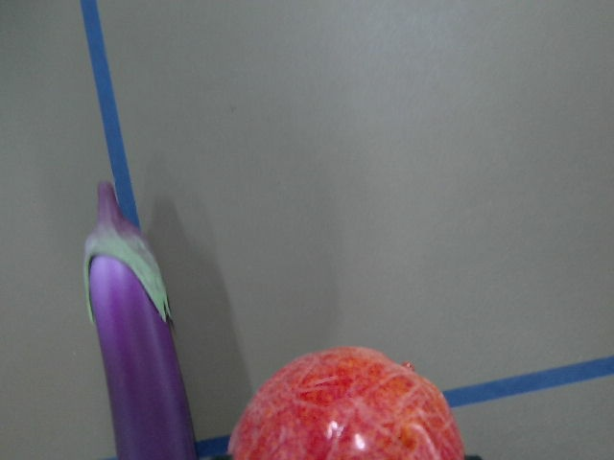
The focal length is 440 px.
[request] If I'm looking through this camera, how far away is the point at column 553, row 68? Tell me briefly.
[reply] Its depth is about 24.1cm.
[request] Check whether the distance from the camera to the point at column 467, row 59 is below 50cm. True or false?
[reply] True
[request] Quick one: depth of the point at column 219, row 306? Tell me briefly.
[reply] It's about 24.9cm away.
[request] Estimate the camera's range to the point at column 197, row 149. Tell me briefly.
[reply] Looks like 25.4cm.
